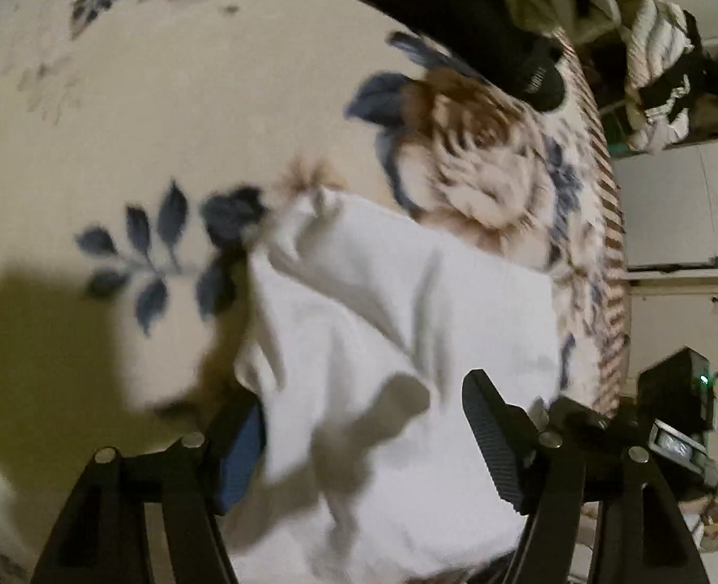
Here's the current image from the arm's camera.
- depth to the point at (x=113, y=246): 10.4cm.
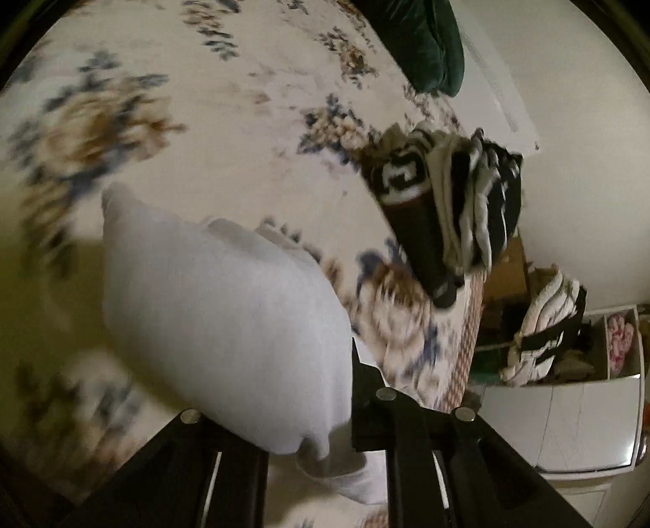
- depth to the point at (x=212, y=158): 23.8cm.
